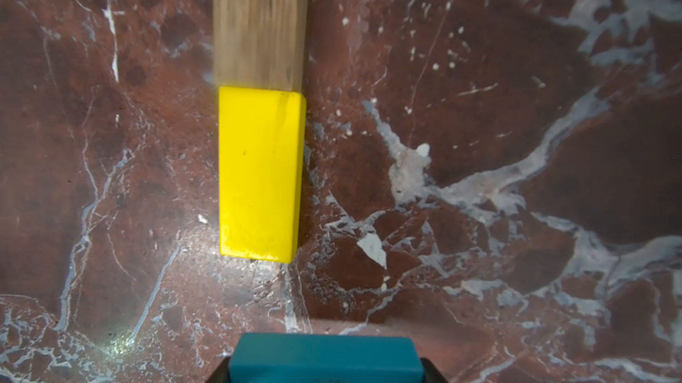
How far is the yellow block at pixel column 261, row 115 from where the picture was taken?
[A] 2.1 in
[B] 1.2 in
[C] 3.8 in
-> [C] 3.8 in
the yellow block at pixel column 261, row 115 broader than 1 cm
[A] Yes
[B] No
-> [A] Yes
